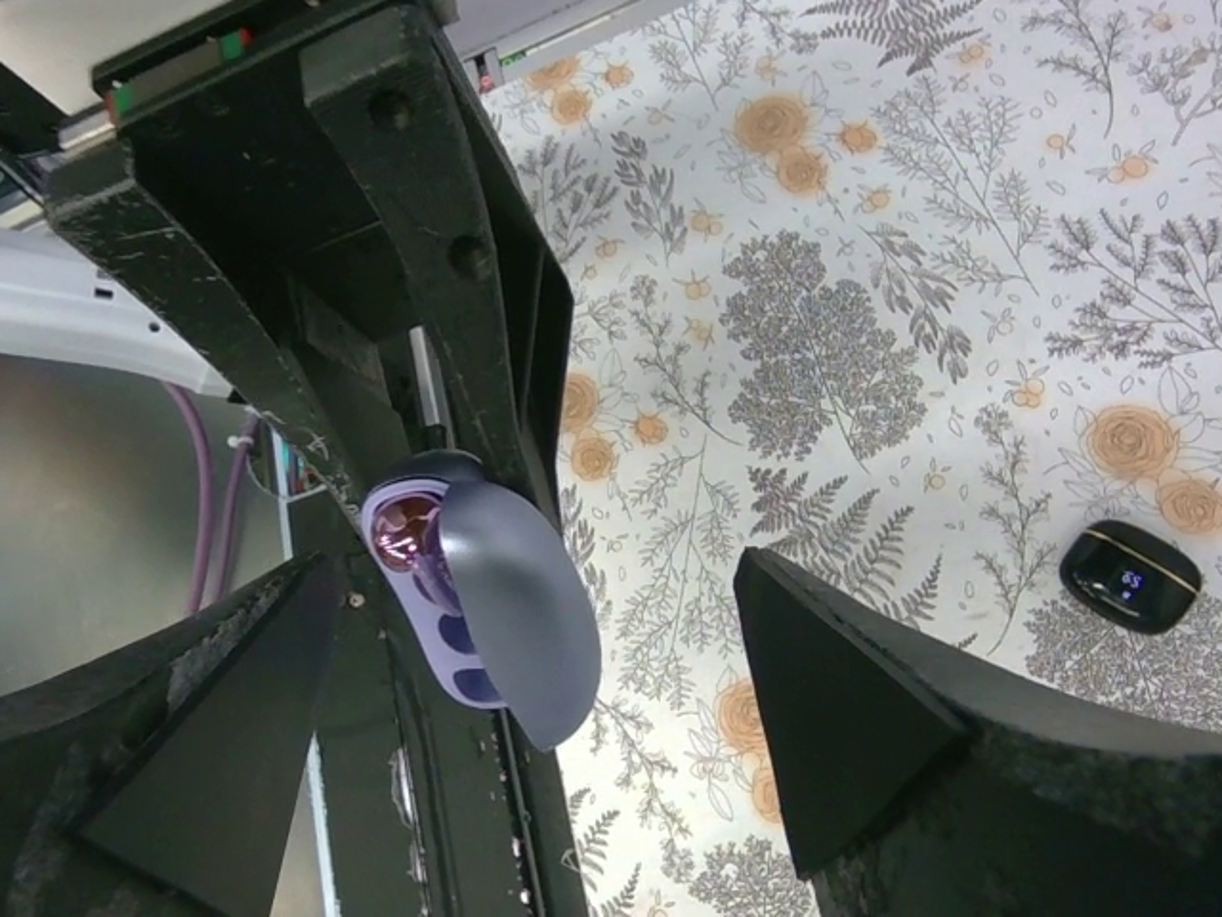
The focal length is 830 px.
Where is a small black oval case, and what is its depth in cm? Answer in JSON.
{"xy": [1129, 574], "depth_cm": 38.4}
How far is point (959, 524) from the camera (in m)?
0.434
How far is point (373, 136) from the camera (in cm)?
14.3
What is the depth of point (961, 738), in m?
0.072
